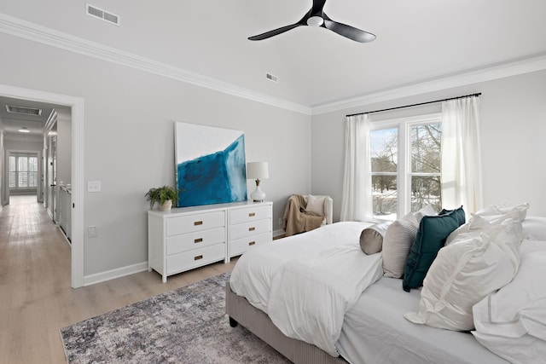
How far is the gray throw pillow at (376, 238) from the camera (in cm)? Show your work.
Endpoints: (380, 222), (368, 255)
Real size ≈ 25.3 cm
Apparent size = √((380 - 368)² + (255 - 222)²) = 35 px
Focal length ≈ 260 px
Distance = focal length × real size / apparent size = 260 × 25.3 / 35 = 187.9 cm
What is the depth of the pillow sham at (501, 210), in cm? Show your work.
Endpoints: (473, 214), (528, 209)
Real size ≈ 41.2 cm
Apparent size = √((528 - 473)² + (214 - 209)²) = 55 px
Distance = focal length × real size / apparent size = 260 × 41.2 / 55 = 194.8 cm
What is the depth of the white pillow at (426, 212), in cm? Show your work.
Endpoints: (415, 219), (433, 208)
Real size ≈ 17.6 cm
Apparent size = √((433 - 415)² + (219 - 208)²) = 21 px
Distance = focal length × real size / apparent size = 260 × 17.6 / 21 = 217.9 cm
